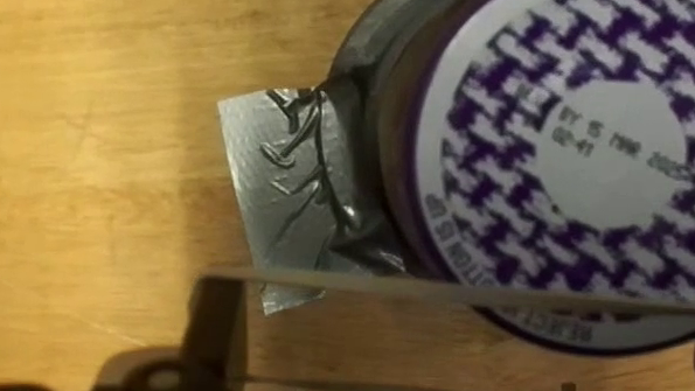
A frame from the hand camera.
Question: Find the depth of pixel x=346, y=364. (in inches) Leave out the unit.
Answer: 11.1

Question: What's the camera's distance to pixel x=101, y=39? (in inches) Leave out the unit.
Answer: 10.6

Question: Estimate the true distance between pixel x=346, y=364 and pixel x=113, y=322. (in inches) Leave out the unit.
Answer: 3.1

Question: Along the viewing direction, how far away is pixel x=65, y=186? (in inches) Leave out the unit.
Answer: 10.9

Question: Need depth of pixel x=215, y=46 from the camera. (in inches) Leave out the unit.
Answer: 10.6

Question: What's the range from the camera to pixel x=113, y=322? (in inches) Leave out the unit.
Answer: 11.1

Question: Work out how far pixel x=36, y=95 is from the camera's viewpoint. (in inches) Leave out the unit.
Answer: 10.7

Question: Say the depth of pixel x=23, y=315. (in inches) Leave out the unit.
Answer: 11.2

